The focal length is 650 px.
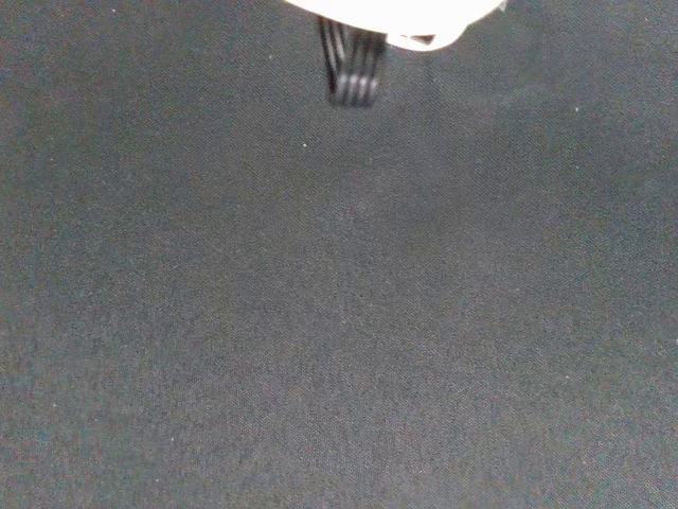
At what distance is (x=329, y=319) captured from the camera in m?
0.226

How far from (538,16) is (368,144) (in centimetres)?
7.0

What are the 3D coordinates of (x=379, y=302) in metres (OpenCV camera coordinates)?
(0.013, 0.016, 0.225)

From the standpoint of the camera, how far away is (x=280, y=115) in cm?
22.2

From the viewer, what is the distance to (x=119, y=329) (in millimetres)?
228

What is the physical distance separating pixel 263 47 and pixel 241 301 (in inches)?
3.45

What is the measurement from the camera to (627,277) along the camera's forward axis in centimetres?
22.2

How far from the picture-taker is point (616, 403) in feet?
0.737

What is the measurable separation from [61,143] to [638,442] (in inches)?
8.80

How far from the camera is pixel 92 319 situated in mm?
228

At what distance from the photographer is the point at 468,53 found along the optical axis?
0.219 metres

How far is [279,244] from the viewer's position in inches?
8.84

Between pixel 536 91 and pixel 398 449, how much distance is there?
13.1 cm

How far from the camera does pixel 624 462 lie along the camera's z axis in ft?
0.741

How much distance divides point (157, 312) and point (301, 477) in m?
0.077

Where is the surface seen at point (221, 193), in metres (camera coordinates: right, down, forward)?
(-0.042, -0.021, 0.224)

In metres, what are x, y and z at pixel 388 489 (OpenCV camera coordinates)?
(0.016, 0.082, 0.229)

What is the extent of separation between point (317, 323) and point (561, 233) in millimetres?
89
